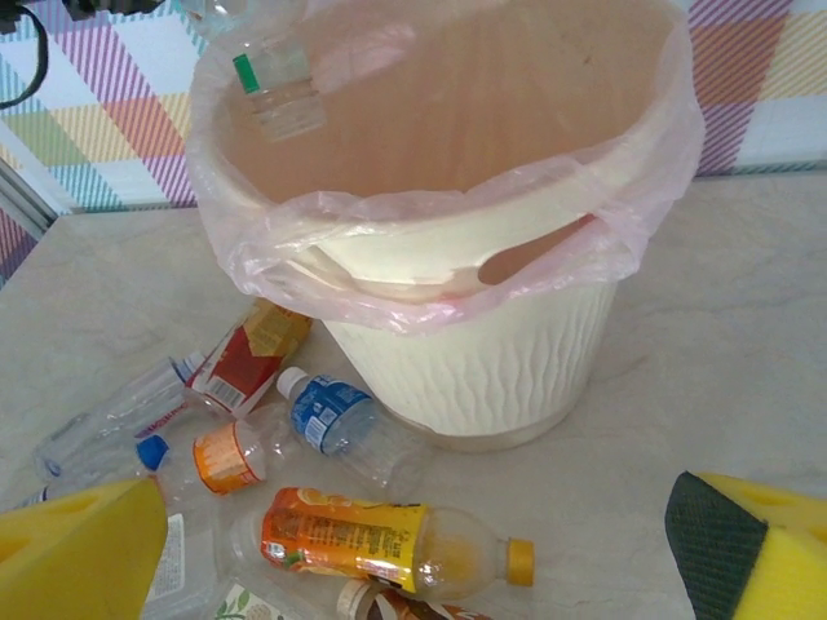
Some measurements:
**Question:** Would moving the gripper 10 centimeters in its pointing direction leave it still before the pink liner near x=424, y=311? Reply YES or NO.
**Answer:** YES

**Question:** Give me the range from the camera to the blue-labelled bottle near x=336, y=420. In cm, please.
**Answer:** roughly 43.3 centimeters

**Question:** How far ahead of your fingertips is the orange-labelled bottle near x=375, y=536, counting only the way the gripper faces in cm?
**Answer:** roughly 19.0 centimeters

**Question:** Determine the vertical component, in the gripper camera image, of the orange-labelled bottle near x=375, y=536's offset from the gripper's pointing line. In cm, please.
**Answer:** down: 23.7 centimeters

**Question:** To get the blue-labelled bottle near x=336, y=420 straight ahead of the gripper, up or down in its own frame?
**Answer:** down

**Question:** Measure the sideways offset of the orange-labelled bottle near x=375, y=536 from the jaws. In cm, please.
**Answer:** left: 2.6 centimeters

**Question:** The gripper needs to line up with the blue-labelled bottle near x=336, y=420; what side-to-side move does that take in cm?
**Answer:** left: 6.3 centimeters

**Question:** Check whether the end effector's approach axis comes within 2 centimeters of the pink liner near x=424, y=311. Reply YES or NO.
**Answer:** NO

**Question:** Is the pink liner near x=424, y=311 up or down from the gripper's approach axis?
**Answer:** down

